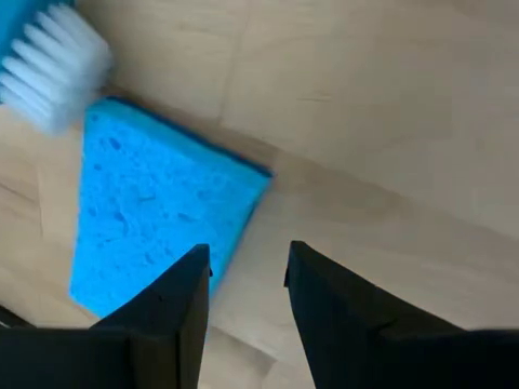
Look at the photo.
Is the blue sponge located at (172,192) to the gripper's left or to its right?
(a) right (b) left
b
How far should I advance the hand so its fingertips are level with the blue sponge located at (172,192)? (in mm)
14 mm
